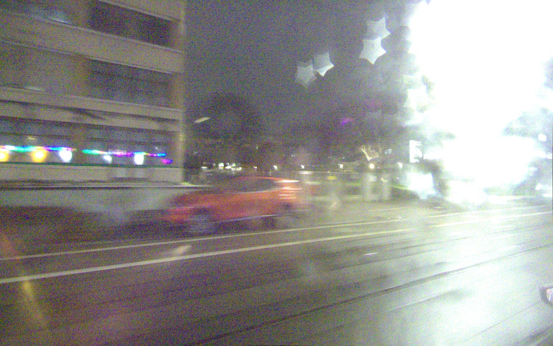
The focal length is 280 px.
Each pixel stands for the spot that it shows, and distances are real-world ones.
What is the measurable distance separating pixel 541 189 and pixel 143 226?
30859mm

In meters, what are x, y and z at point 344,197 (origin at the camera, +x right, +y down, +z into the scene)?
(4.19, 1.38, 18.01)

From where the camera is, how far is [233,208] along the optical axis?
27.1 ft

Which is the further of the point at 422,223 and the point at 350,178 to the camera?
the point at 350,178

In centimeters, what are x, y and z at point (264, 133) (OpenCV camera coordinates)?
(-226, -645, 4560)

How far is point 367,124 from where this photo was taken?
25.3m

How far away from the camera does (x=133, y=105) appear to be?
19.5m

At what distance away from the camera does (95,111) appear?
60.3 feet

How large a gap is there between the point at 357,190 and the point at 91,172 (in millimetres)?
18770

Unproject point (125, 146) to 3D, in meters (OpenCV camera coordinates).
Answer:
(-10.68, -1.88, 19.81)

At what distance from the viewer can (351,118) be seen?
25245mm

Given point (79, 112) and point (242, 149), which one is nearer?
point (79, 112)

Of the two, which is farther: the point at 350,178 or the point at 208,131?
the point at 208,131

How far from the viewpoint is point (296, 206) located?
9299mm

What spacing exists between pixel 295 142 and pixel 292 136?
2.59 metres

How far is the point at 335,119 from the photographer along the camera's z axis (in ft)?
82.4

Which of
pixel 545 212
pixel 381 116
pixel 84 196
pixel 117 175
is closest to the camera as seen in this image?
pixel 84 196

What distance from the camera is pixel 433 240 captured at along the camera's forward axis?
23.4 ft

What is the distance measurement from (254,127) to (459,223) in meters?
36.9

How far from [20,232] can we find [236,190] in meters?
5.00

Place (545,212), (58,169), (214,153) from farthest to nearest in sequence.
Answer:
(214,153), (58,169), (545,212)

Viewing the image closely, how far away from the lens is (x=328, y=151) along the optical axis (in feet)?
78.4

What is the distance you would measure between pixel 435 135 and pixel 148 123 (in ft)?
60.9
